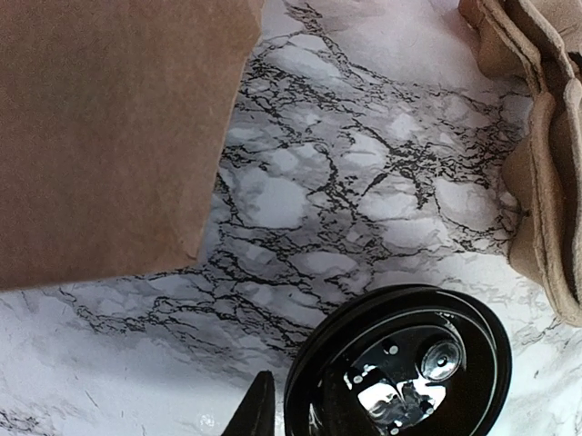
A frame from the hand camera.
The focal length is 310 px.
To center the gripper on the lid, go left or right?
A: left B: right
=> B: right
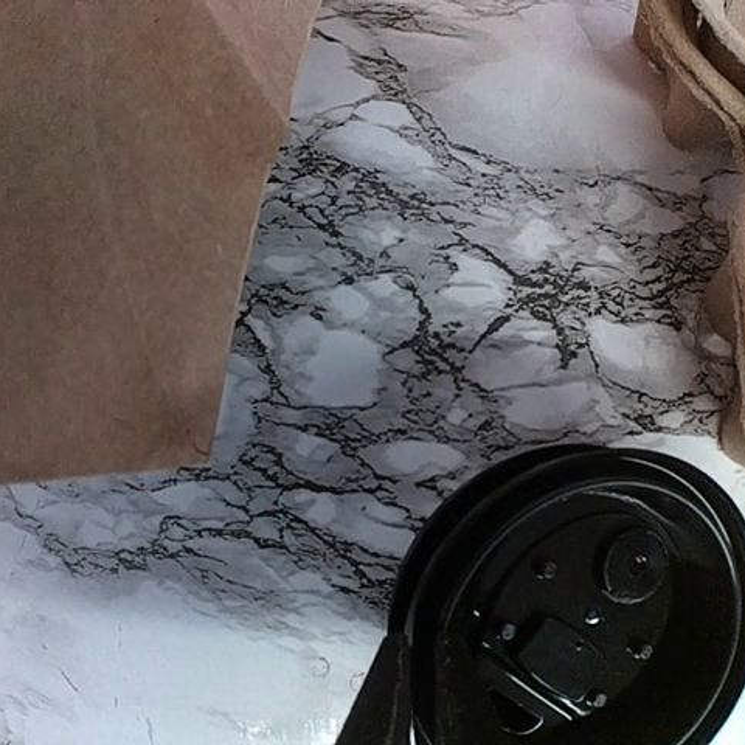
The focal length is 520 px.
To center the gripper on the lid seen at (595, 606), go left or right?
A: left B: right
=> B: right
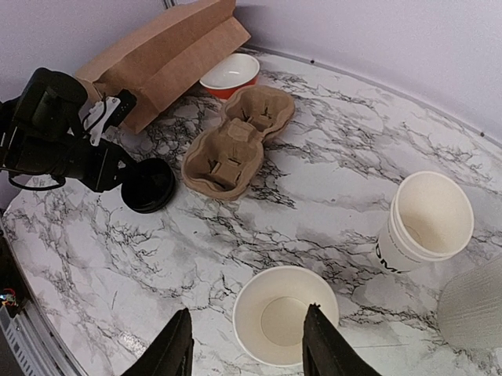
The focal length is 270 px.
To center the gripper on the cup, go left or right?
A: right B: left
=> A: right
